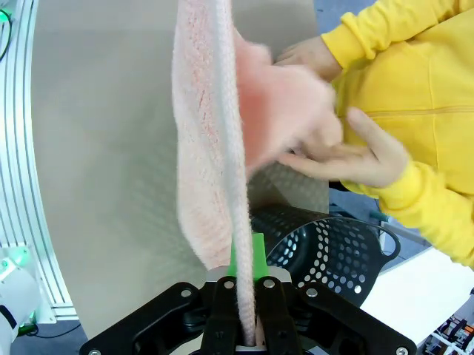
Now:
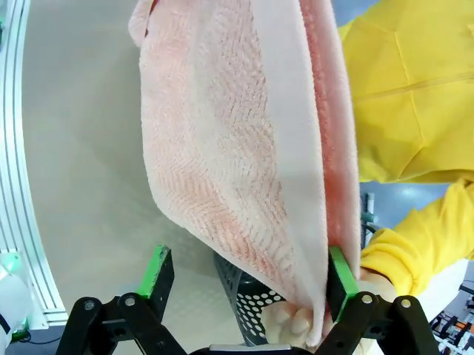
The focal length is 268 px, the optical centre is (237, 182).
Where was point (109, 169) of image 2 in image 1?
[120, 165]
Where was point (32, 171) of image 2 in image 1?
[41, 166]
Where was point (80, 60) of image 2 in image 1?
[91, 53]
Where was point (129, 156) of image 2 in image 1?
[141, 152]
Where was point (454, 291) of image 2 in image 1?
[465, 295]
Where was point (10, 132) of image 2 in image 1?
[20, 126]
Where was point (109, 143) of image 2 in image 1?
[121, 138]
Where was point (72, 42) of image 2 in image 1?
[83, 35]
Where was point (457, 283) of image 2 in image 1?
[468, 287]
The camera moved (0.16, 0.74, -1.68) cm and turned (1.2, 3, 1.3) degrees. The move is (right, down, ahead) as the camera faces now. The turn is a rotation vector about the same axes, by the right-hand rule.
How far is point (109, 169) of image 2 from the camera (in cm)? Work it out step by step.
Match in image 1: (120, 165)
Lens distortion: too large to triangulate
Depth ≈ 45.6 cm
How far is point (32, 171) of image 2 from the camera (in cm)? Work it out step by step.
Match in image 1: (41, 166)
Lens distortion: too large to triangulate
Depth ≈ 40.1 cm
